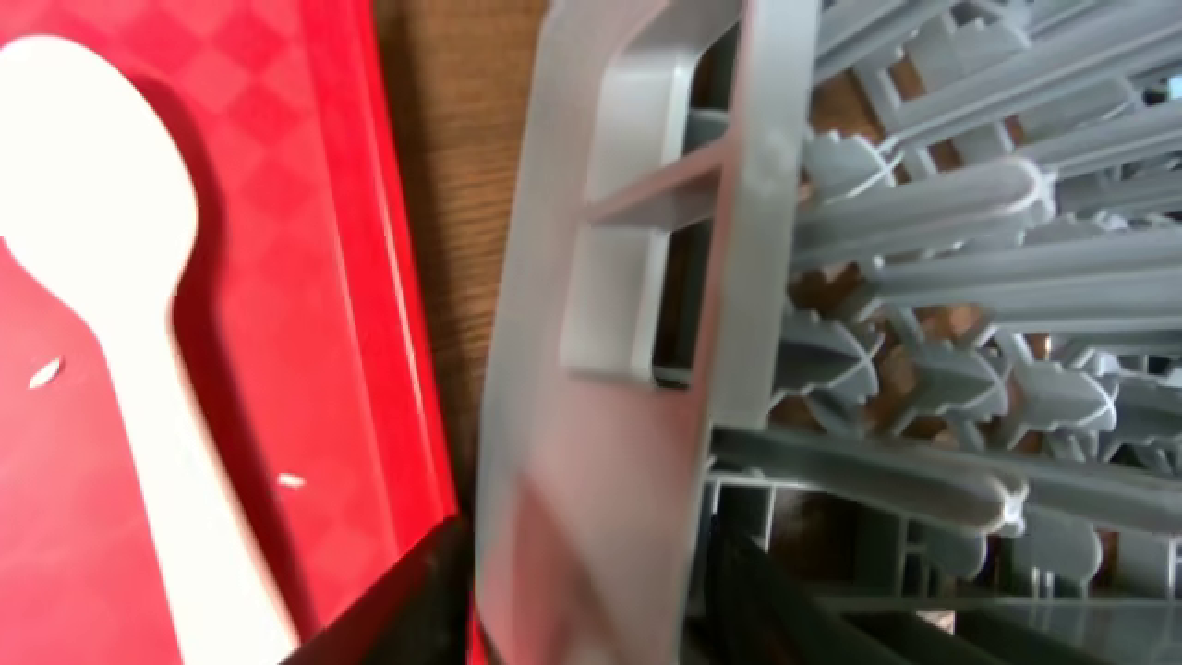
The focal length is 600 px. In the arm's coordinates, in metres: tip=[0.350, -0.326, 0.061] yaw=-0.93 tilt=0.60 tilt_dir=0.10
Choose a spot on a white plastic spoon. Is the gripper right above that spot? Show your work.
White plastic spoon: at (96, 187)
Where the gripper would land: (503, 474)
Error right in the picture: about -0.088 m
Error up in the picture: about 0.064 m
Picture right, in the arm's axes = (cos(yaw), sin(yaw)) = (cos(-0.93), sin(-0.93)) = (0.598, -0.802)
Picture up, in the arm's axes = (-sin(yaw), cos(yaw)) = (0.802, 0.598)
Move = error right * picture right + error up * picture up = -0.088 * (0.598, -0.802) + 0.064 * (0.802, 0.598) = (-0.001, 0.109) m
New position = tip + move = (0.350, -0.326) + (-0.001, 0.109) = (0.349, -0.217) m
Length of the move = sqrt((-0.001)^2 + 0.109^2) = 0.109 m
Lined up (within 0.02 m)? 0.109 >= 0.02, so no
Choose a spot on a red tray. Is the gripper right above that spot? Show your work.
Red tray: at (255, 74)
Where the gripper would land: (503, 474)
Error right in the picture: about -0.061 m
Error up in the picture: about 0.095 m
Picture right, in the arm's axes = (cos(yaw), sin(yaw)) = (cos(-0.93), sin(-0.93)) = (0.598, -0.802)
Picture up, in the arm's axes = (-sin(yaw), cos(yaw)) = (0.802, 0.598)
Move = error right * picture right + error up * picture up = -0.061 * (0.598, -0.802) + 0.095 * (0.802, 0.598) = (0.040, 0.106) m
New position = tip + move = (0.350, -0.326) + (0.040, 0.106) = (0.390, -0.220) m
Length of the move = sqrt(0.040^2 + 0.106^2) = 0.113 m
Lined up (within 0.02 m)? 0.113 >= 0.02, so no
